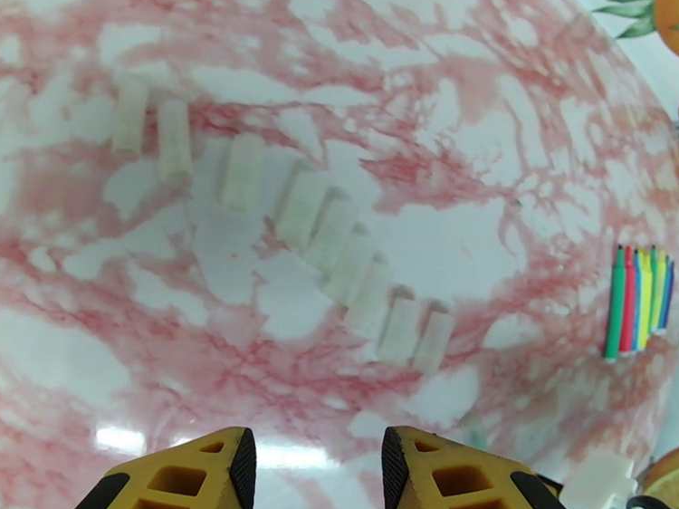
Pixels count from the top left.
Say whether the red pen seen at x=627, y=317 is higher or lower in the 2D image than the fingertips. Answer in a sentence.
In the 2D image, the red pen seen at x=627, y=317 appears higher than the fingertips.
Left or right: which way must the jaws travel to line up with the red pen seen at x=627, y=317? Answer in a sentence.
The lateral correction needed for the red pen seen at x=627, y=317 is to the right.
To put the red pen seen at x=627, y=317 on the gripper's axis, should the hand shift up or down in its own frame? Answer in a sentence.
For pointing at the red pen seen at x=627, y=317, the required vertical shift in the end effector's frame is down.
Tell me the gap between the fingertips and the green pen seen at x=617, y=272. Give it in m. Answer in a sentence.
The straight-line distance between the gripper tips and the green pen seen at x=617, y=272 is 0.369 m.
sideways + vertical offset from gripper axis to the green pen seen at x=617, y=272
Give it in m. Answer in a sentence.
The alignment correction needed for the green pen seen at x=617, y=272 in gripper coordinates is 0.304 m right and 0.069 m down.
